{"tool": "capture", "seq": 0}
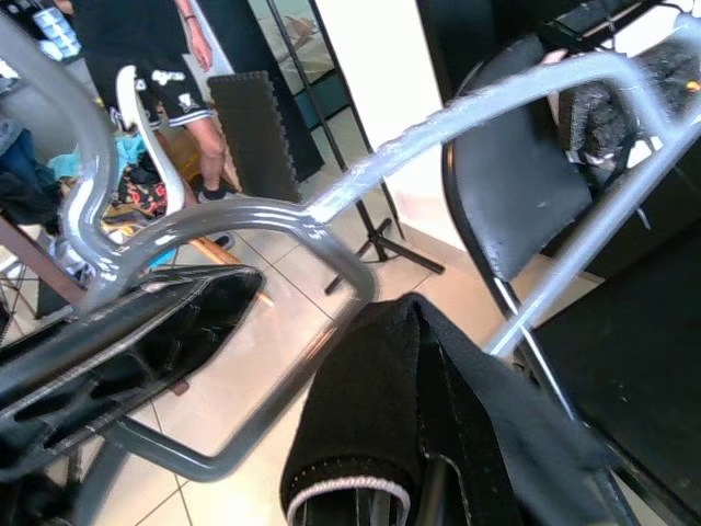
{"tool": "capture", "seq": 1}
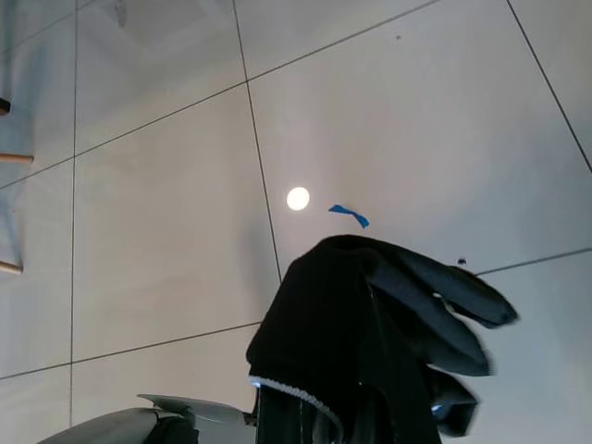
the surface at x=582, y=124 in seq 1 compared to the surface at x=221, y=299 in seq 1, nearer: the surface at x=582, y=124 in seq 1
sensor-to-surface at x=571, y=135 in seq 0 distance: 45 cm
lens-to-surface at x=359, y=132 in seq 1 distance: 85 cm
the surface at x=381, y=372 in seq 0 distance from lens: 8 cm
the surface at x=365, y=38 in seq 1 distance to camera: 90 cm
